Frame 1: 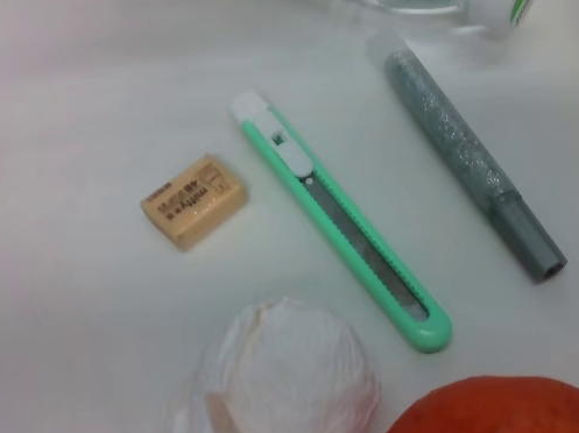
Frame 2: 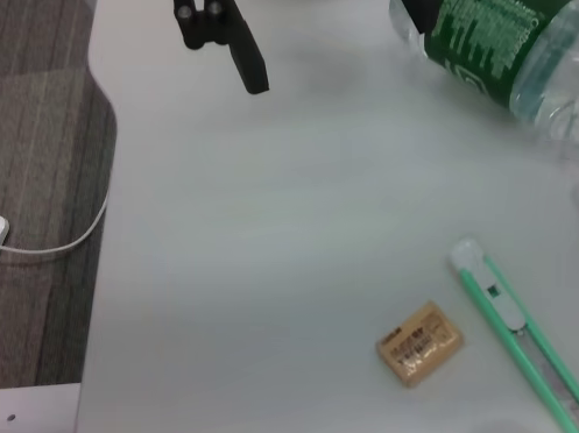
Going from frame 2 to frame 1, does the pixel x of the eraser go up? No.
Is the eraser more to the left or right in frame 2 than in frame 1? Right.
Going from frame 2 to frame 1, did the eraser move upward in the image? Yes.
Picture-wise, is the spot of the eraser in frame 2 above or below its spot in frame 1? Below.
